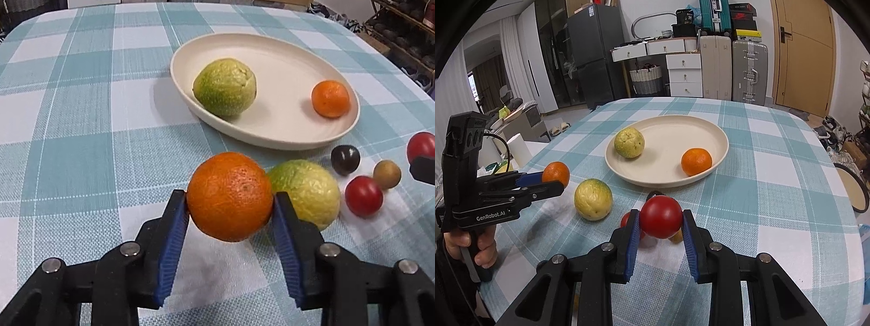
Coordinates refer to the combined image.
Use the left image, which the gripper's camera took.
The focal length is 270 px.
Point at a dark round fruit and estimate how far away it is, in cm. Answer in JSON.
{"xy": [346, 160], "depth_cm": 20.4}
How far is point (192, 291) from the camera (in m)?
0.13
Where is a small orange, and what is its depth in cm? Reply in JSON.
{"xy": [330, 99], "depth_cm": 25.1}
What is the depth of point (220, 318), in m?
0.12
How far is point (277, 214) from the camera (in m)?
0.11
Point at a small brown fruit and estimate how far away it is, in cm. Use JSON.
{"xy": [387, 174], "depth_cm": 19.5}
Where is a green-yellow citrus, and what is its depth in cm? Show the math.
Pixel: (225, 87)
Edge pixels: (204, 66), (246, 108)
Size in the image = √((246 − 204)² + (108 − 66)²) = 59 px
Physical size ≈ 4.9 cm
Depth = focal length × physical size / size in the image = 270 × 4.9 / 59 = 22.4 cm
